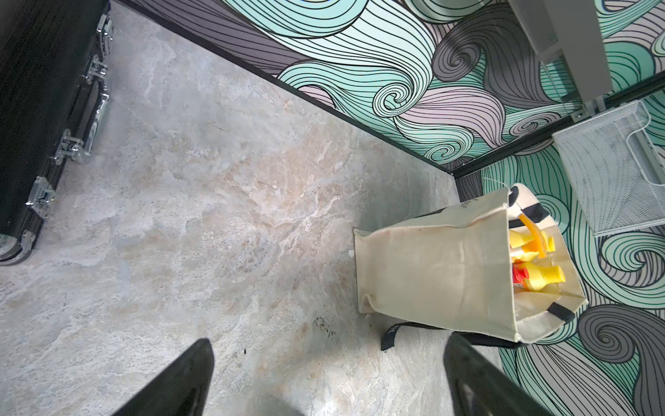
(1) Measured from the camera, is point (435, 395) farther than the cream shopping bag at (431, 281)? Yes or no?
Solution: yes
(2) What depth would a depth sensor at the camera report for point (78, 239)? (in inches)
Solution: 9.5
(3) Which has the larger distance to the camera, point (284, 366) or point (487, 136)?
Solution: point (487, 136)
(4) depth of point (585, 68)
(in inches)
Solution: 13.7
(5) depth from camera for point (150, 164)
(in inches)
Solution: 11.7
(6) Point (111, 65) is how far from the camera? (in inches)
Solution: 12.0
